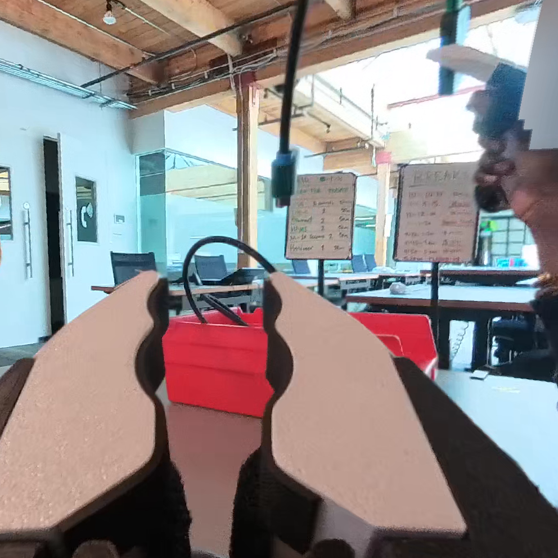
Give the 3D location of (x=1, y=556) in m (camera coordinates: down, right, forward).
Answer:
(0.037, -0.037, 0.052)

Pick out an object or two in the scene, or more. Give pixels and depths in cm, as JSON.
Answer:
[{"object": "loose plug", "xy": [284, 174], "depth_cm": 28.3}, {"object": "red bin", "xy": [215, 367], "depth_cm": 50.0}]

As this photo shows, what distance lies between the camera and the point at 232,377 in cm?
49.4

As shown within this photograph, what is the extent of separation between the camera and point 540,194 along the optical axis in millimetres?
405

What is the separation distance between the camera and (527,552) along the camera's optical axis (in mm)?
62

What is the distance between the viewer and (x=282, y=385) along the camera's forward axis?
10.2cm

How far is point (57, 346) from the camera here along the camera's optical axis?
0.09 meters

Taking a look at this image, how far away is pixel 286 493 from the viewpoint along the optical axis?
2.69 inches

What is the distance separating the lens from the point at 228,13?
4.86 metres

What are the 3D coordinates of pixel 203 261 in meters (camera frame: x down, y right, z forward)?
(-0.158, -0.821, 4.563)

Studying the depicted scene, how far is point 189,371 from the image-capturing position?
51.5cm
